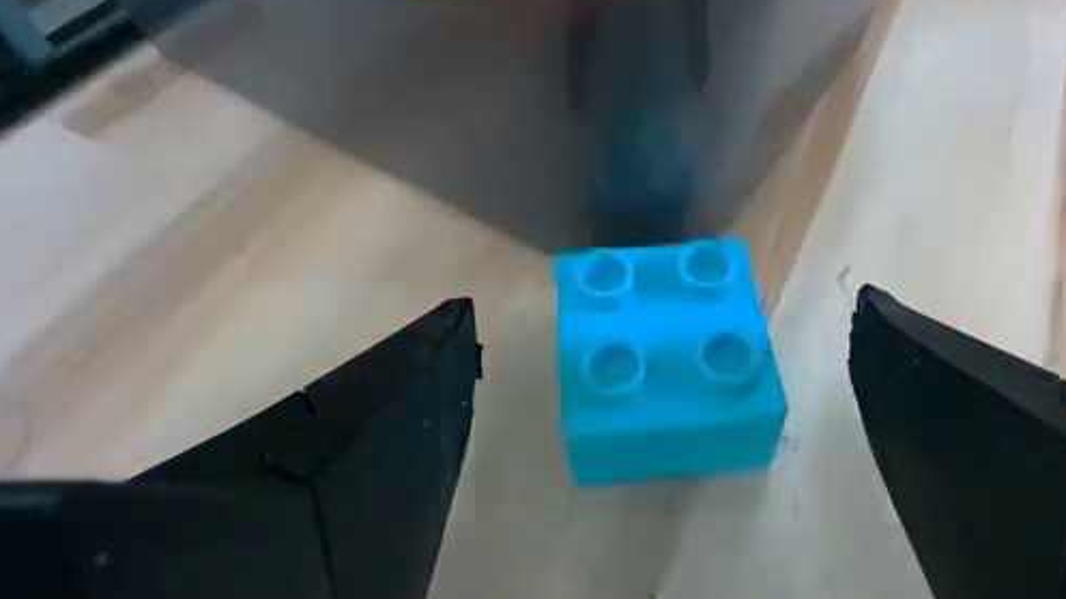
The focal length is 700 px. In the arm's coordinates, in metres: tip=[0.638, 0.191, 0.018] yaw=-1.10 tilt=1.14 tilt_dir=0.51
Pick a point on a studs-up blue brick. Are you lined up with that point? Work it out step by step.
Studs-up blue brick: pixel (667, 363)
Spot straight below the gripper: (677, 333)
Error right in the image: about -0.002 m
Error up in the image: about -0.008 m
Image right, in the arm's axes = (cos(yaw), sin(yaw)) = (cos(-1.10), sin(-1.10)) = (0.454, -0.891)
Image up, in the arm's axes = (-sin(yaw), cos(yaw)) = (0.891, 0.454)
Move = error right * image right + error up * image up = -0.002 * (0.454, -0.891) + (-0.008) * (0.891, 0.454) = (-0.008, -0.002) m
Goal = tip + move = (0.638, 0.191) + (-0.008, -0.002) = (0.630, 0.189) m
Length of the move = sqrt((-0.008)^2 + (-0.002)^2) = 0.008 m
Lined up (within 0.02 m)? 0.008 < 0.02, so yes
